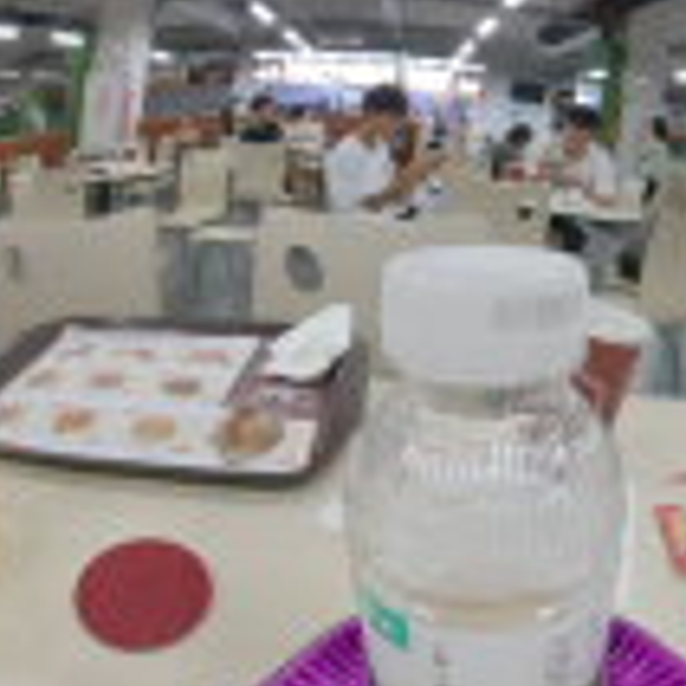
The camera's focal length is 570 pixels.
Work out which of point (488, 74) and point (42, 184) is closer to the camera.
Point (42, 184)
Is point (294, 469) less than 950 mm away from where the picture was taken?
Yes
What distance separates point (197, 475) from the camera? [mm]
400 mm
